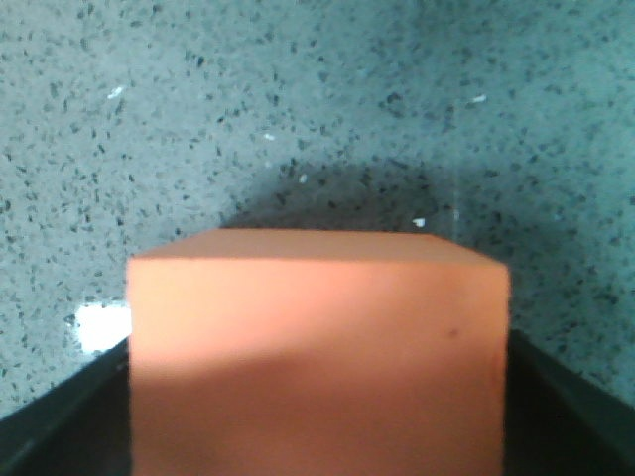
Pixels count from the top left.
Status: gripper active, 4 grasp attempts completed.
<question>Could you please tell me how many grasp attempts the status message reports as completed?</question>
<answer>4 grasp attempts.</answer>
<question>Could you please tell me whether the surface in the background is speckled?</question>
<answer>Yes, it's speckled.</answer>
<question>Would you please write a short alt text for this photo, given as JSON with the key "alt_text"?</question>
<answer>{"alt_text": "Close-up of a block-shaped object in front of a speckled surface, with dark shapes at the lower edges."}</answer>
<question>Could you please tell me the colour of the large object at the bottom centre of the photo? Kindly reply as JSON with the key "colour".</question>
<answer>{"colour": "orange"}</answer>
<question>Up or down, going by the wrist camera, to point the end effector at the orange cube at (317, 327)?</question>
<answer>Up.</answer>
